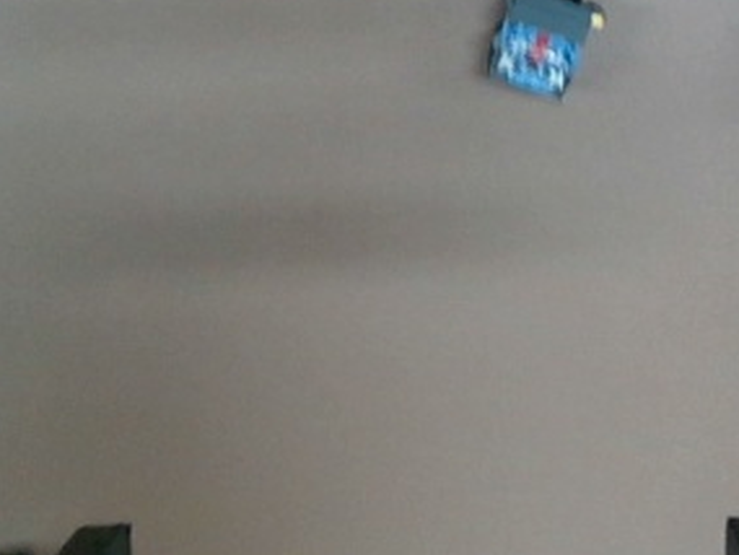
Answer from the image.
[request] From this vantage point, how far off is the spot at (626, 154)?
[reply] 43.0 cm from the camera.
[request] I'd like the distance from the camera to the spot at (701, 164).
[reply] Its depth is about 42.9 cm.
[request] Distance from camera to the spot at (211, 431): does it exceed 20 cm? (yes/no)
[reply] yes
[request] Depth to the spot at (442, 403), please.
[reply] The depth is 48.0 cm.
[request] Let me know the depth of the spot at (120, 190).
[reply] Roughly 45.7 cm.
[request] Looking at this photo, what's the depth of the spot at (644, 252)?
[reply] 44.5 cm, roughly.
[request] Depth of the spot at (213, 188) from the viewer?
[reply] Estimated at 45.3 cm.
